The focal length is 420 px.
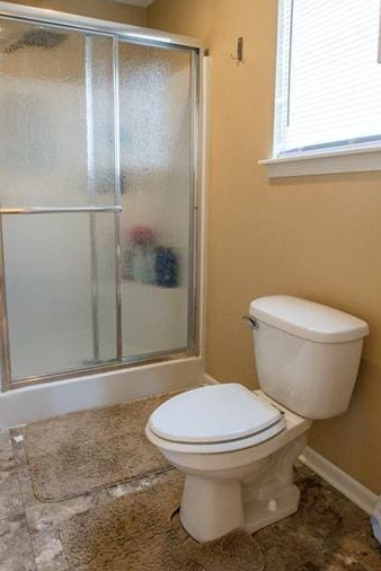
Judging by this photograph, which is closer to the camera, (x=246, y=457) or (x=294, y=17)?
(x=246, y=457)

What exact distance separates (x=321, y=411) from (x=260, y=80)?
55.9 inches

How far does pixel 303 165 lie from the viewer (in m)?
1.66

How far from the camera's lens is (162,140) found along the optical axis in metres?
2.32

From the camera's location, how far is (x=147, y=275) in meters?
2.45

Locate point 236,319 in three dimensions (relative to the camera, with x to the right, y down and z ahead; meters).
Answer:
(0.24, 0.18, 2.25)

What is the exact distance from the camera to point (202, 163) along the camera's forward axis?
2.36 m

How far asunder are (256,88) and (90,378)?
169 cm

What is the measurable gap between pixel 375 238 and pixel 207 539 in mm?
1153

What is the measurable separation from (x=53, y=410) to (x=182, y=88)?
1.89 m

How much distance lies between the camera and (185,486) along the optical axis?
150 centimetres

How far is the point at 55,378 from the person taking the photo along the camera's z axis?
2221mm

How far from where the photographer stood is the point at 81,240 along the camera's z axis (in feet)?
7.30

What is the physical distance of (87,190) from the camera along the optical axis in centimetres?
217

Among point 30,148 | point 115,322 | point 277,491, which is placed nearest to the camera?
point 277,491

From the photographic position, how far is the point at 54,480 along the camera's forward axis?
1730 millimetres

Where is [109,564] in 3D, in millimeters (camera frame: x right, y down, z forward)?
(-256, 874, 1349)

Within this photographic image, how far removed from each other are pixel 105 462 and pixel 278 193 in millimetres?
1398

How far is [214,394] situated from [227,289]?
33.2 inches

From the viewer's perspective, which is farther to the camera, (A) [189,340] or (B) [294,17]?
(A) [189,340]

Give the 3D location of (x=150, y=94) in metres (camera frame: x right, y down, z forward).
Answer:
(-0.22, -1.05, 2.25)

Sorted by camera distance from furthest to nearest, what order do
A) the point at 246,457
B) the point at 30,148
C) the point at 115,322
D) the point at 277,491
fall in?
the point at 115,322 > the point at 30,148 > the point at 277,491 > the point at 246,457

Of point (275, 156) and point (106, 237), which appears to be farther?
point (106, 237)
